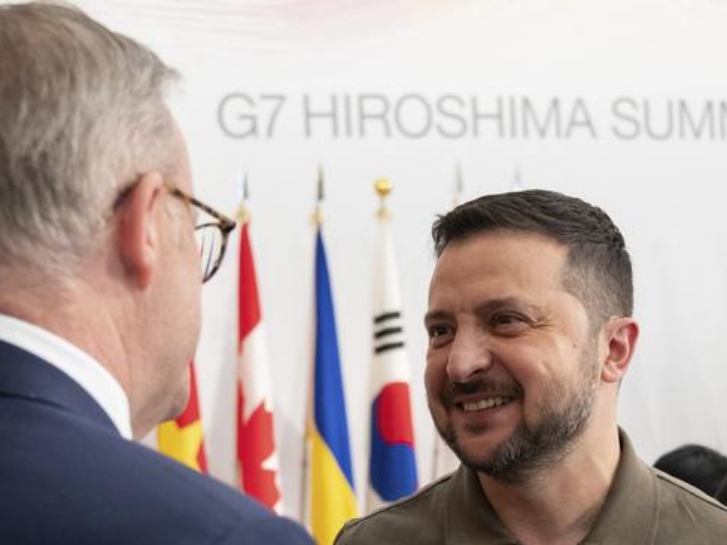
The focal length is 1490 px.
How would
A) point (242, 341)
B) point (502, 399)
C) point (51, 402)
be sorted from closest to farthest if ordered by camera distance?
point (51, 402) < point (502, 399) < point (242, 341)

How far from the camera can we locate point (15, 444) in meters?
1.21

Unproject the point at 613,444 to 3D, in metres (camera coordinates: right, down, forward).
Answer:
(0.43, 0.30, 2.60)

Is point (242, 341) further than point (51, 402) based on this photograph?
Yes

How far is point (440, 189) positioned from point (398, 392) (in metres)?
0.98

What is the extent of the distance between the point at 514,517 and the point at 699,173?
4297 millimetres

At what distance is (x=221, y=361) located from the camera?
5.90m

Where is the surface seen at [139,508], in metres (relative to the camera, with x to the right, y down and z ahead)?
(-0.18, 0.19, 1.17)

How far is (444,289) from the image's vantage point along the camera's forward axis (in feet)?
8.41

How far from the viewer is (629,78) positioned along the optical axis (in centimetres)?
650

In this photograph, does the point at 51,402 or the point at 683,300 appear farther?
the point at 683,300

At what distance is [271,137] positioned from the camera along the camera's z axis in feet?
19.9

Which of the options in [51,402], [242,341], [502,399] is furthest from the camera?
[242,341]

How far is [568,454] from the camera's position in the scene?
2.48m

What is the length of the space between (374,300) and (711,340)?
5.37 feet

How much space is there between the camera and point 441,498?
262 centimetres

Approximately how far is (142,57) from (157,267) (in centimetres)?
20

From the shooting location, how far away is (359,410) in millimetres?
6075

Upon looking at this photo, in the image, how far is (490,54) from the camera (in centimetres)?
638

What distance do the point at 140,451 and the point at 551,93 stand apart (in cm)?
535

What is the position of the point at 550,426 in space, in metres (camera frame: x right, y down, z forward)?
(0.31, 0.25, 2.46)

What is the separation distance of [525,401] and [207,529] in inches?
53.4

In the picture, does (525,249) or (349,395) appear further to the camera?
(349,395)
